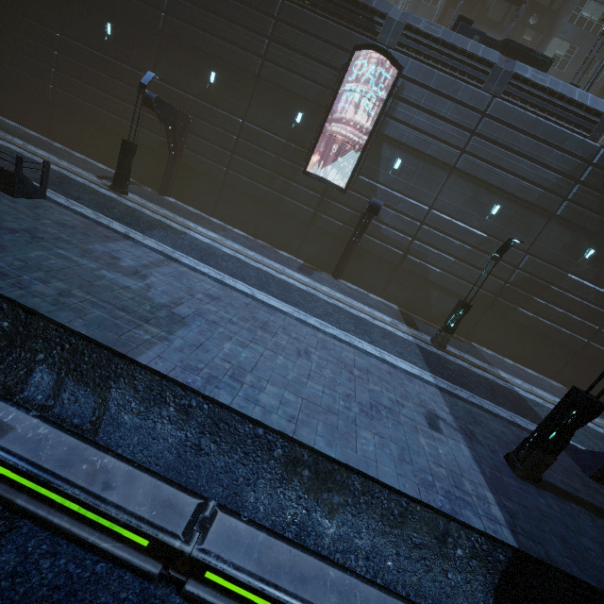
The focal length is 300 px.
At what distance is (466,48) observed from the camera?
1539 cm

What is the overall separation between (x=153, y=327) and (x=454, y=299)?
57.5ft

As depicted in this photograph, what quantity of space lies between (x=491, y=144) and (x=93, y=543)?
68.4ft

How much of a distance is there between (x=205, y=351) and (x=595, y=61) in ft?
128

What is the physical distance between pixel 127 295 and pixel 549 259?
20.9 metres

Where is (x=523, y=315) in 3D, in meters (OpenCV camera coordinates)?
(13.24, 0.82, 18.06)

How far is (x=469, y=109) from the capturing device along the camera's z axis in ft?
52.0

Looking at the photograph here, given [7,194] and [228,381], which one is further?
[7,194]

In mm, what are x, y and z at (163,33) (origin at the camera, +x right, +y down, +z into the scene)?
(-7819, -15184, 17078)

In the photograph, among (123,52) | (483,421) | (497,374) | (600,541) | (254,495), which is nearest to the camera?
(254,495)

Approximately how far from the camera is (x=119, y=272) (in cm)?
798

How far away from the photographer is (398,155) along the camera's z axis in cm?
1694

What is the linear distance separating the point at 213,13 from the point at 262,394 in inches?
818

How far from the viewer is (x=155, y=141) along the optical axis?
18578 mm

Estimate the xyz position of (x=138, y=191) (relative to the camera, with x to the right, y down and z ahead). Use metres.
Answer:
(-9.37, -6.35, 17.28)

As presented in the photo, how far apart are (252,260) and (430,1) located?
2967 centimetres

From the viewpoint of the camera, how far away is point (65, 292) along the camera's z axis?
6273mm

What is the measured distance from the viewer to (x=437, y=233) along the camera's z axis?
57.6 ft

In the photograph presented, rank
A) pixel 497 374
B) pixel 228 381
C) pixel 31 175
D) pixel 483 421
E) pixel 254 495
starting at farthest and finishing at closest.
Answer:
pixel 497 374 → pixel 31 175 → pixel 483 421 → pixel 228 381 → pixel 254 495

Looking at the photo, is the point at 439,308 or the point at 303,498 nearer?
the point at 303,498

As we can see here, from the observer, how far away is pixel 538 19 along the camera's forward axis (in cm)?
2506

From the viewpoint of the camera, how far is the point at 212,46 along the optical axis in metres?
16.7

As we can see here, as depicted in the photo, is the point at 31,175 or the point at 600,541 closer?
the point at 600,541
